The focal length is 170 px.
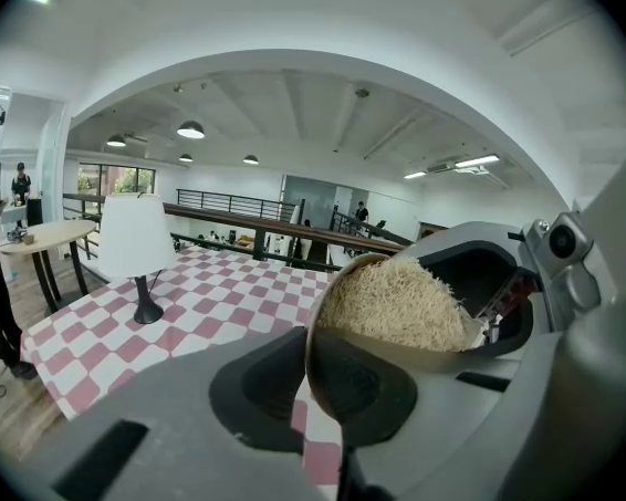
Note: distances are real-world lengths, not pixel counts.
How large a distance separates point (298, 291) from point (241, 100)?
15.493 ft

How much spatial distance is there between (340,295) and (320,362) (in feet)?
0.153

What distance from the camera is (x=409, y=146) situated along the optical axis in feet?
13.070

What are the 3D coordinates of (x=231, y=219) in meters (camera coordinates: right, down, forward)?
(-0.527, -0.200, 1.003)

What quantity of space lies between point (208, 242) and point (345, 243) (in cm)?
94.4

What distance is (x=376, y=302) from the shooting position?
99 millimetres

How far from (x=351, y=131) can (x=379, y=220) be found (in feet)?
11.726

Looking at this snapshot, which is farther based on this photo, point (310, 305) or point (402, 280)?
point (310, 305)

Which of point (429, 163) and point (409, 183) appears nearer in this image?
point (429, 163)

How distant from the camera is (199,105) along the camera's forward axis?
2.826 meters

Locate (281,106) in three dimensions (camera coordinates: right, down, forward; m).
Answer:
(-0.747, -3.595, 3.322)

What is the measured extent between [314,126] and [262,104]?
1.631 meters

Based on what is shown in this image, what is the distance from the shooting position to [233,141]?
16.921 ft

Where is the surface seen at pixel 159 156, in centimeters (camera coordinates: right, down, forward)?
(-485.1, -298.3, 365.2)

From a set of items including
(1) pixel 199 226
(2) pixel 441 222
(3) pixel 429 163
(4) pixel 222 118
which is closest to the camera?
(4) pixel 222 118

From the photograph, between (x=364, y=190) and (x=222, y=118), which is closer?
(x=222, y=118)

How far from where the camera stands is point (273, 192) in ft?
19.779

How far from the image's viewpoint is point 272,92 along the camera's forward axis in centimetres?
274.6

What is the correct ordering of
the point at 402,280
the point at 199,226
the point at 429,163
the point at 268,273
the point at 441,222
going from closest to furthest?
the point at 402,280
the point at 268,273
the point at 429,163
the point at 441,222
the point at 199,226

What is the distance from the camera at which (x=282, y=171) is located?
5.781 meters

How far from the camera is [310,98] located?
2.941 meters

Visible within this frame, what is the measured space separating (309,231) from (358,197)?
582.3 cm

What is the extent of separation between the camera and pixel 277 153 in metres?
5.496
